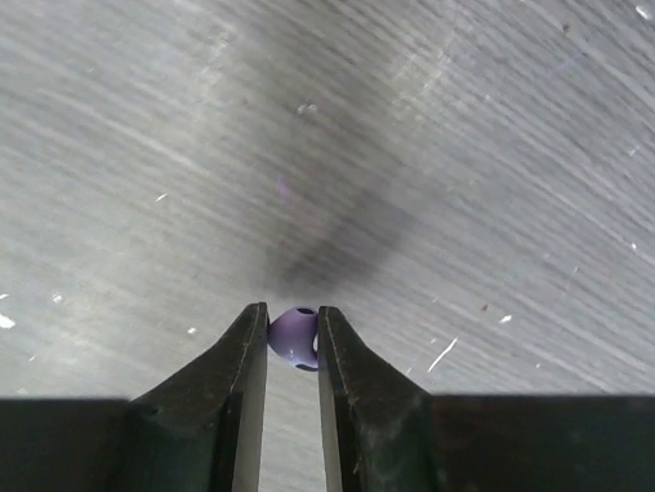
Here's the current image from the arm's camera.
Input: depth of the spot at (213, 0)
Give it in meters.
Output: It's about 0.110 meters away.
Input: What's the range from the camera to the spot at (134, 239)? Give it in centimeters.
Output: 14.7 centimeters or so.
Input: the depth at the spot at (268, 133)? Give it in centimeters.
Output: It's 12.8 centimeters away.
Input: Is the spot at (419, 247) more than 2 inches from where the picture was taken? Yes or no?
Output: Yes
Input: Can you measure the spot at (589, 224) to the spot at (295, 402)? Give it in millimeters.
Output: I'd say 116 millimeters.
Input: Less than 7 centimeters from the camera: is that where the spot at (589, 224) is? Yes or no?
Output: No
